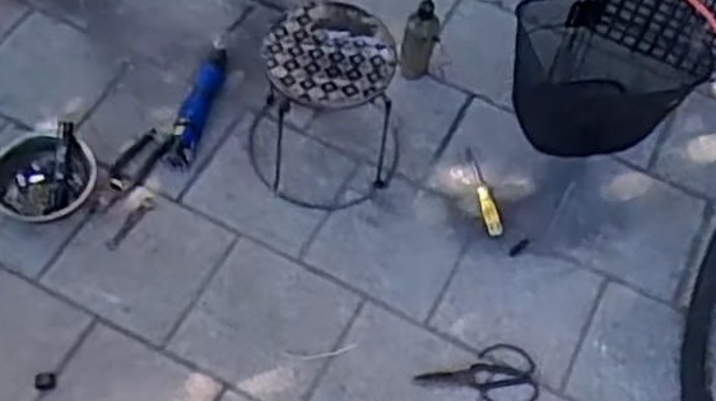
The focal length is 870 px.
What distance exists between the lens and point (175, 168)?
62.56 inches

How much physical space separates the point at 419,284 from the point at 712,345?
1.671 ft

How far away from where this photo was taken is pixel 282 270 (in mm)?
1511

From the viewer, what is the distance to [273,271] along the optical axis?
1507 millimetres

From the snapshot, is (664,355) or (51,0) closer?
(664,355)

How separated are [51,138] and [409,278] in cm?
67.9

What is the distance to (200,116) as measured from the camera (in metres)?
1.667

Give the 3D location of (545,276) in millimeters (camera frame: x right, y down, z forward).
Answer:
(331, 135, 1527)

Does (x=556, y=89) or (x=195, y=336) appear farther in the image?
(x=556, y=89)

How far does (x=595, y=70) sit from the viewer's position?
1.704 metres

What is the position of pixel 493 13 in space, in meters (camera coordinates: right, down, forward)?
(0.285, -0.393, 1.819)

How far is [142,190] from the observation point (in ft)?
5.150

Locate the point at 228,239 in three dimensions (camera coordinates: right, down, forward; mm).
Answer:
(-228, 70, 1531)

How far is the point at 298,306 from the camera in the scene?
1.479 metres

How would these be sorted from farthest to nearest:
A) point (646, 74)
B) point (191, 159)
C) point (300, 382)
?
point (646, 74) > point (191, 159) > point (300, 382)

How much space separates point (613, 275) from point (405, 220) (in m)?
0.385

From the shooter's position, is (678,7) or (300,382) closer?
(300,382)

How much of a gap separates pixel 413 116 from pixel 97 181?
1.982 feet

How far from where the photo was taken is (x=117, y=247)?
1.520 m

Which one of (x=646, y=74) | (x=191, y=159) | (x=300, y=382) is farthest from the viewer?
(x=646, y=74)

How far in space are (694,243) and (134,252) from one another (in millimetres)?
1013

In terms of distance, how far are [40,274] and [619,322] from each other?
1.001m

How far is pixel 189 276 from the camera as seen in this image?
1499mm
